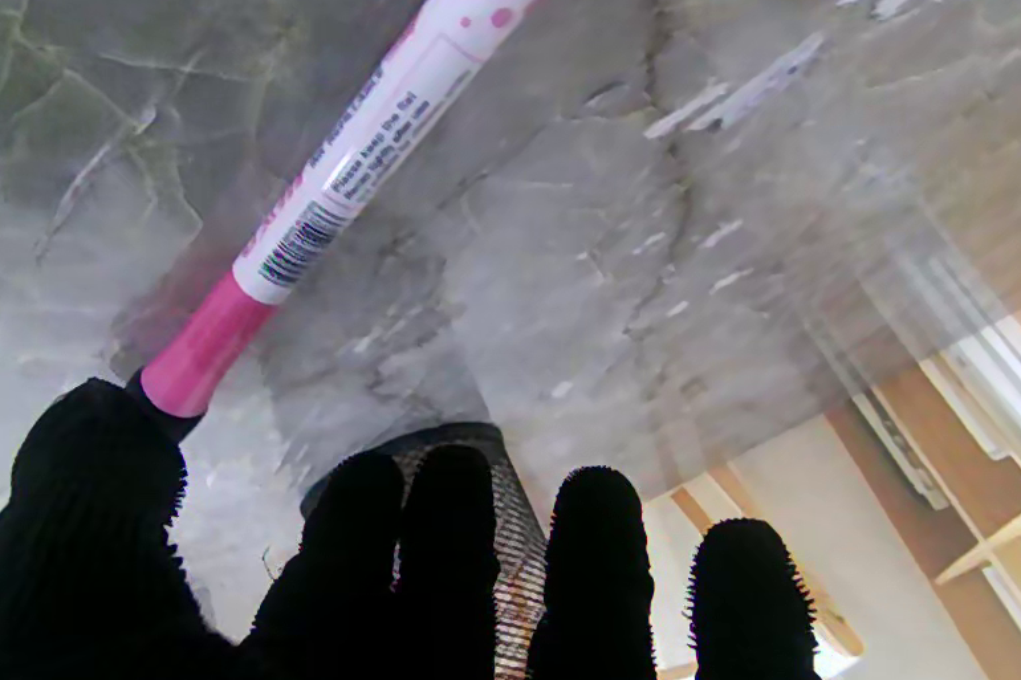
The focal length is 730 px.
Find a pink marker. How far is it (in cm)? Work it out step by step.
Pixel: (301, 223)
Opposite edges: (334, 126), (390, 173)
Apparent size = sqrt((390 - 334)^2 + (173 - 126)^2) = 73 px
Physical size ≈ 1.1 cm
Depth = focal length * physical size / apparent size = 730 * 1.1 / 73 = 11.0 cm
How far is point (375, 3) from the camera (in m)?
0.101
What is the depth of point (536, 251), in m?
0.172
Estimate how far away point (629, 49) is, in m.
0.126
